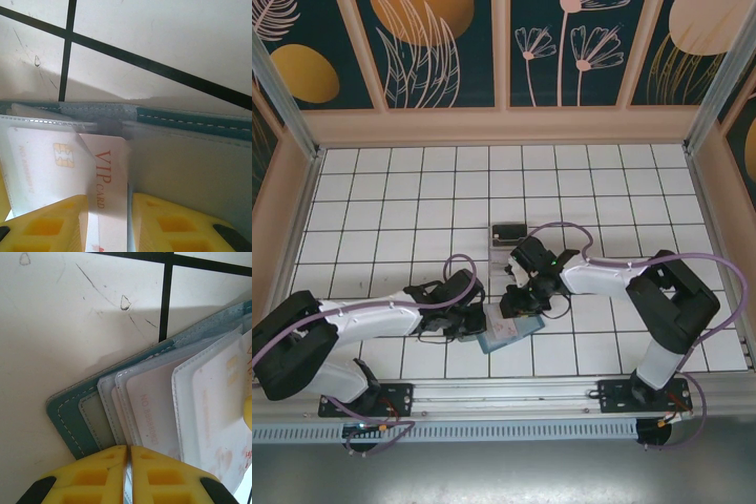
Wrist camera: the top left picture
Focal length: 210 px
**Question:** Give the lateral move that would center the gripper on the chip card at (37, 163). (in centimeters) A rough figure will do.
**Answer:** Left 3 centimeters.

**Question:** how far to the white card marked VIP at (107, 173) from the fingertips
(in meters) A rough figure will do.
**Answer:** About 0.02 meters.

